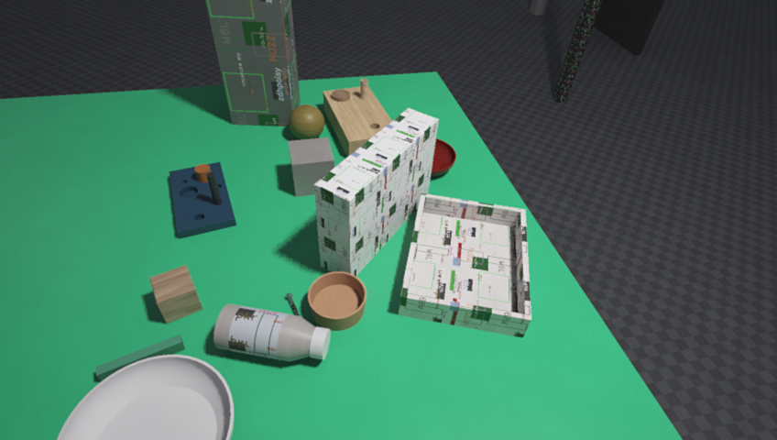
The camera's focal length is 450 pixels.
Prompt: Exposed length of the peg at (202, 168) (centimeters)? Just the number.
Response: 1.8

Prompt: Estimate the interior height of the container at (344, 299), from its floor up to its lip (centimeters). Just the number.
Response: 1.9

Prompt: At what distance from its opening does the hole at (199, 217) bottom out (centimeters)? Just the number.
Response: 0.8

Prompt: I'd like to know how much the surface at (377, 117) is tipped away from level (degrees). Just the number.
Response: 0

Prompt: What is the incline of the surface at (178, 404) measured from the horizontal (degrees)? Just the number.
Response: 0

